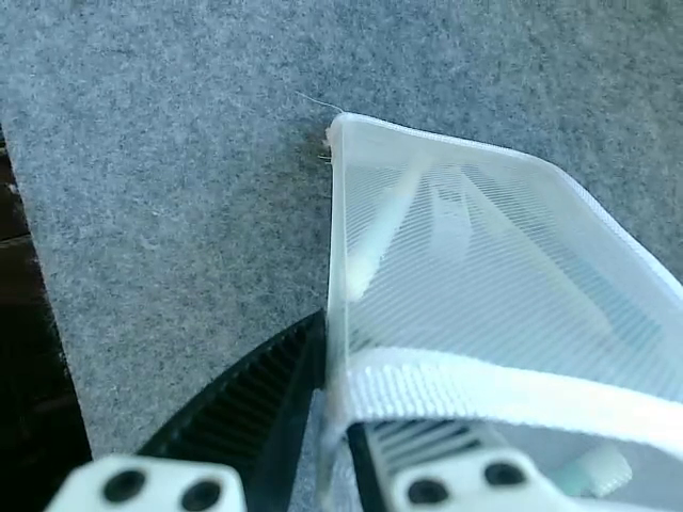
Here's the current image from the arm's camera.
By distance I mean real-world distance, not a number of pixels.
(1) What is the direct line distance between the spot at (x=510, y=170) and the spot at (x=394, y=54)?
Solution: About 9.7 cm.
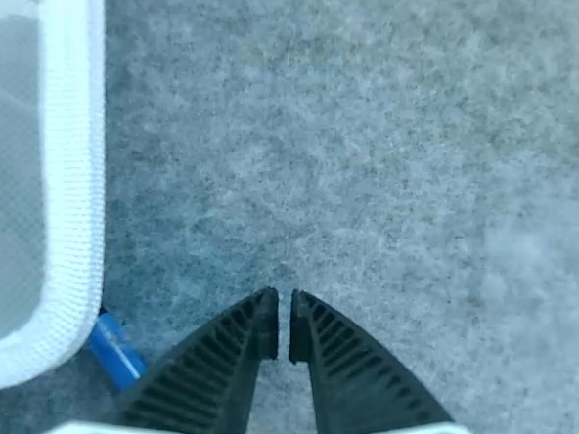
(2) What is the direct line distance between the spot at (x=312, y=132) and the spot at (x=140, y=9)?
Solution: About 7.2 cm.
